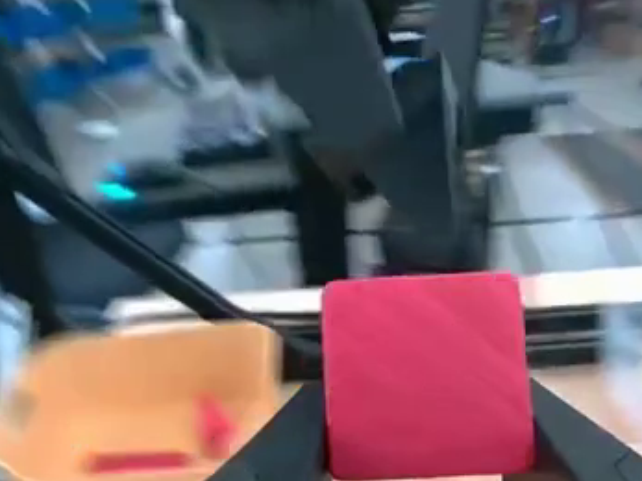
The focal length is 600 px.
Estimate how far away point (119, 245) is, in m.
0.499
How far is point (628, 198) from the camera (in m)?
3.203
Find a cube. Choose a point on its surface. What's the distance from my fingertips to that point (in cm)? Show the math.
Where the fingertips would meet: at (401, 409), depth: about 10.9 cm
Cube: at (426, 372), depth: about 8.7 cm
Ahead = object depth - fingertip depth = 8.7 - 10.9 = -2.2 cm
Right of the fingertips: about 0.2 cm
Down from the fingertips: about -0.9 cm
Straight-line distance = sqrt(ahead^2 + right^2 + down^2) = sqrt((-2.2)^2 + 0.2^2 + (-0.9)^2) = 2.4 cm
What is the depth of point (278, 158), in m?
1.089
